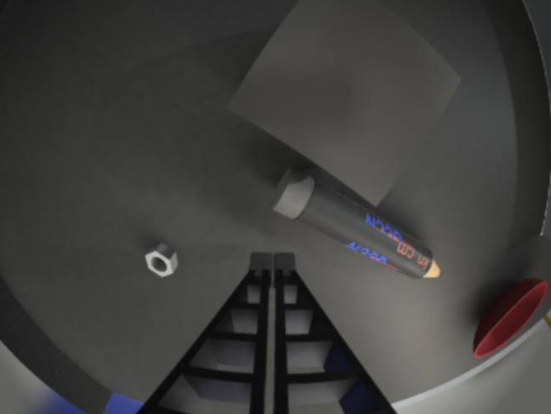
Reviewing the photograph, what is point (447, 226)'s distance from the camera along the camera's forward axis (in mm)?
104

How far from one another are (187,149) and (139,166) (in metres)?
0.029

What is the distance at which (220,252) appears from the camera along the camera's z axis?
11.5cm

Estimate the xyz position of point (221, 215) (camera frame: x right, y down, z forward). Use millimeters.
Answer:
(-26, 4, 106)

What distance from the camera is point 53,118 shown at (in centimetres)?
8.5

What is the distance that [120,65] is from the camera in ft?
0.250

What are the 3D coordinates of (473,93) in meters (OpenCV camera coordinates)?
(0.101, -0.056, 0.073)

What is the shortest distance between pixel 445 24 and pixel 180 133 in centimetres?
14.0

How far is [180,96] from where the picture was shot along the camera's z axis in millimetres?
84

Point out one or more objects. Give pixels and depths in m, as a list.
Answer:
- marker (351,225): 0.085 m
- nut (160,264): 0.119 m
- bowl (496,308): 0.114 m

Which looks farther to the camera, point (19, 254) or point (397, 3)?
point (19, 254)

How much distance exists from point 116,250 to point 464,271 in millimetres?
240

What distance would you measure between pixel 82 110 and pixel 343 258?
0.167m

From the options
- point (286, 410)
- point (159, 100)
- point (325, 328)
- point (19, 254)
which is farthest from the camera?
point (19, 254)

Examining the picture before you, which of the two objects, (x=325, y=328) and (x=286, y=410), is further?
(x=325, y=328)

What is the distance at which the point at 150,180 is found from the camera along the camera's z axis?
101mm

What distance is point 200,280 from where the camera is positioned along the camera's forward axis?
0.125 metres

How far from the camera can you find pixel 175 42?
0.241ft
